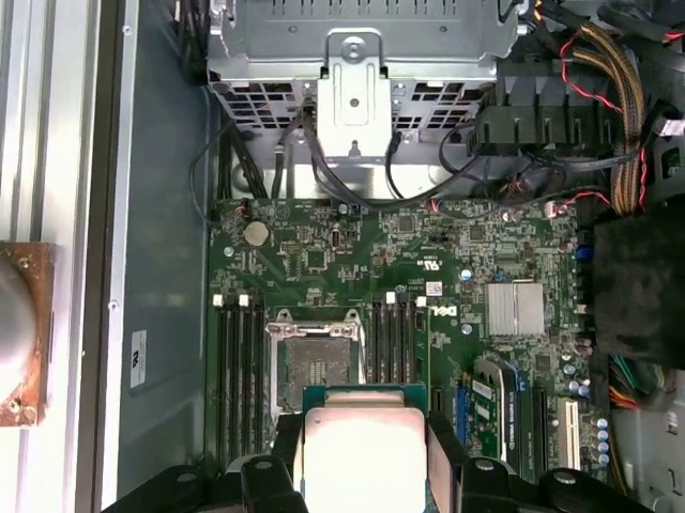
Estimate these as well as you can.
Of the two, the silver heatsink at (514, 310) and the cpu at (364, 450), the farther is the silver heatsink.
The width across the silver heatsink at (514, 310) works out to 1.9 inches.
From the viewpoint of this photo, the drive cage at (353, 64) is 10.9 inches away.
